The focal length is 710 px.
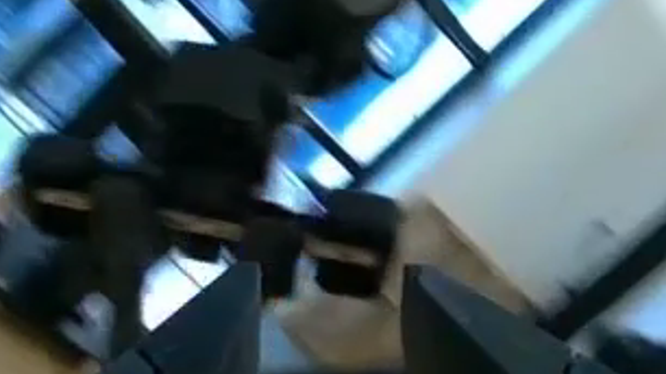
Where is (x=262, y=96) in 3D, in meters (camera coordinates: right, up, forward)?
(-0.031, 0.039, 0.304)

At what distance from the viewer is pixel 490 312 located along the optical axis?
89mm

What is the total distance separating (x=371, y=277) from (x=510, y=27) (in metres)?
3.388

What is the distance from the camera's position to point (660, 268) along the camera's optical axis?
0.663 m

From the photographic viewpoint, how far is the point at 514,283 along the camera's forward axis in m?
3.699

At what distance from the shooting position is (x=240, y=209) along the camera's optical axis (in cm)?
33.4

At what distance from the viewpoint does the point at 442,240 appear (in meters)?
3.669

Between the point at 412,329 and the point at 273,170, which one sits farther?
the point at 273,170

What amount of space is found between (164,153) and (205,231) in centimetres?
4.3

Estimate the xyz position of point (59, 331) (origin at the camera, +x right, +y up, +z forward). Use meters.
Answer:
(-0.223, -0.118, 0.556)

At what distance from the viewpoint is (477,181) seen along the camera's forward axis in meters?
3.589

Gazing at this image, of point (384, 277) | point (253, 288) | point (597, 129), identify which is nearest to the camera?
point (253, 288)

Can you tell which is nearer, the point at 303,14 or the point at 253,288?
the point at 253,288

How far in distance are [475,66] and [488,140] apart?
37.3 centimetres

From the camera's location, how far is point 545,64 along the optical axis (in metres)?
3.482

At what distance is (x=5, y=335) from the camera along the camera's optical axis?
51.2cm

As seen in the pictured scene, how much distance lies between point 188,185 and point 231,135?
0.034 metres

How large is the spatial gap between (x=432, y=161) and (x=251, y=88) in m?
3.306

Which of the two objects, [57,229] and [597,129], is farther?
[597,129]

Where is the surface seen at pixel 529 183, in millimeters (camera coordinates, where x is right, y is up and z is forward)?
(957, 19, 3577)

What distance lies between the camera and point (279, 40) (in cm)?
34.9

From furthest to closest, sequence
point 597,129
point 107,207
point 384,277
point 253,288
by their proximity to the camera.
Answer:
point 597,129 → point 384,277 → point 107,207 → point 253,288

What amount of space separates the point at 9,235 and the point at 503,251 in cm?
330.8
